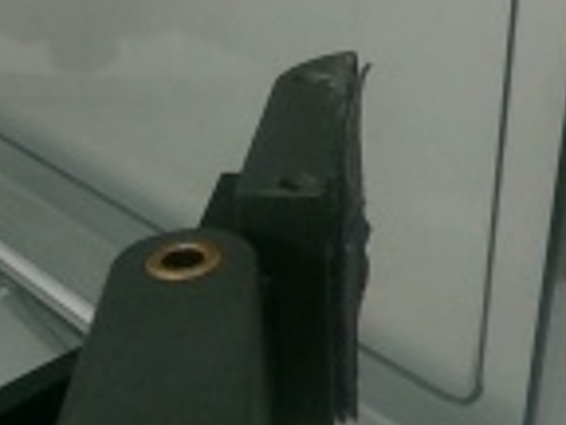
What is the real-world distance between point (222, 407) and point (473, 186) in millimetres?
50

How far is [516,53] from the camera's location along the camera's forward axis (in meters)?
0.09

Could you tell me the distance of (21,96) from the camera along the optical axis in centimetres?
18.8

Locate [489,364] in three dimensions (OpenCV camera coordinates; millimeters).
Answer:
(26, 19, 107)

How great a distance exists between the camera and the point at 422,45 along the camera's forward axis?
99mm

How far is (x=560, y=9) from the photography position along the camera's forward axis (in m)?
0.08

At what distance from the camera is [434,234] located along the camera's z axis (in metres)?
0.11

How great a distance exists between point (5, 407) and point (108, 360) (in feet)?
0.04

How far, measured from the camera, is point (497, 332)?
103 millimetres

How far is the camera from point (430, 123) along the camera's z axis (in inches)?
3.99

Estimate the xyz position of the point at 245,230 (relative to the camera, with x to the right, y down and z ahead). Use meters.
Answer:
(-0.003, 0.001, 0.078)

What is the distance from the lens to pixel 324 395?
8.2 centimetres

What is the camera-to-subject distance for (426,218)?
10.8 centimetres

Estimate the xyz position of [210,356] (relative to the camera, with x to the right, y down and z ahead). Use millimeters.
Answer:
(-5, 10, 64)
